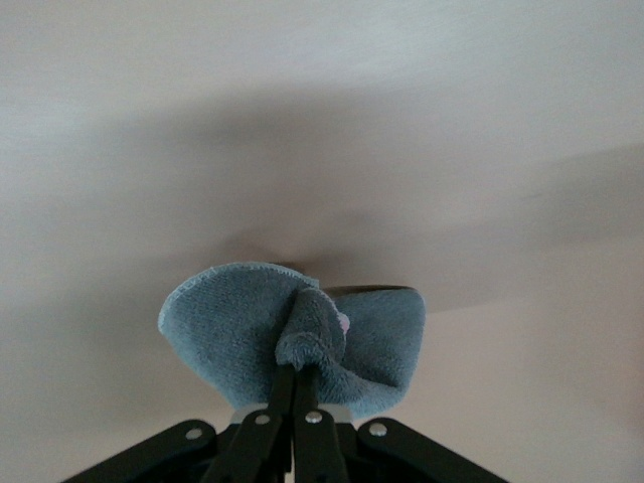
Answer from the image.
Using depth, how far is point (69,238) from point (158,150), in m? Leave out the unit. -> 0.097
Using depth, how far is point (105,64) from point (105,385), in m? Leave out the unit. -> 0.253
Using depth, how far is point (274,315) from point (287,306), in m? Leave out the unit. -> 0.009
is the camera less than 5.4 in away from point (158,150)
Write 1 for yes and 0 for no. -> 0
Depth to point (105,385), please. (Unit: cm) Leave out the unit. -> 32.7
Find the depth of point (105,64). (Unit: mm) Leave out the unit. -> 235
